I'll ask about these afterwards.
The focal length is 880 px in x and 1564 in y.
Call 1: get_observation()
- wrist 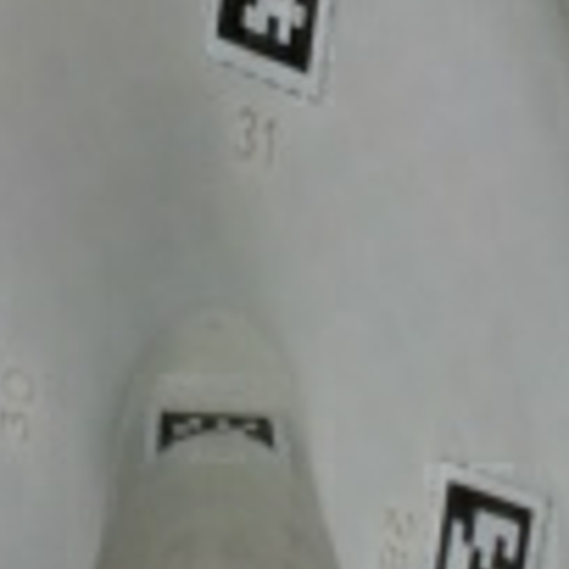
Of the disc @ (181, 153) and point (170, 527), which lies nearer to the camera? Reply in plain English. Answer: Point (170, 527) is nearer.
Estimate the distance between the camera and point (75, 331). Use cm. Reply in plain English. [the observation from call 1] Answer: That's 18.5 centimeters.
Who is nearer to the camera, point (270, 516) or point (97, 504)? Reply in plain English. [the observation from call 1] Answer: point (270, 516)
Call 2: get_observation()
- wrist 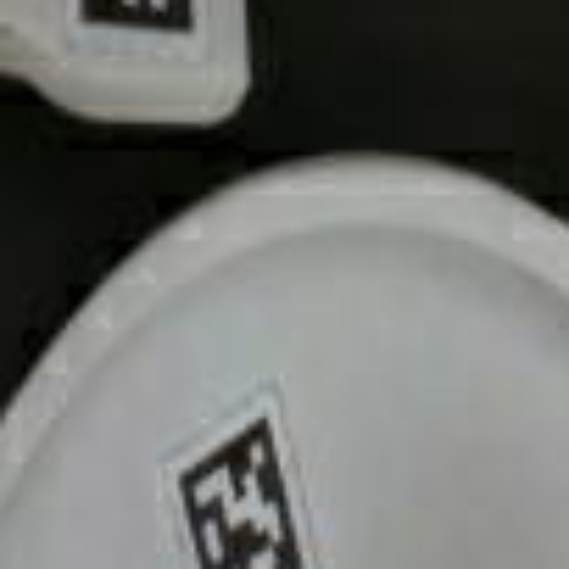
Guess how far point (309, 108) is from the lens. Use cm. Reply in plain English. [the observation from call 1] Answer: The depth is 18.6 centimeters.
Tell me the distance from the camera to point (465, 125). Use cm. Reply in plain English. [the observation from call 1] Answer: About 19.0 centimeters from the camera.
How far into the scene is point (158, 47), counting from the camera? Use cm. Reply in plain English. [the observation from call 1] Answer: The camera is 18.1 centimeters from point (158, 47).
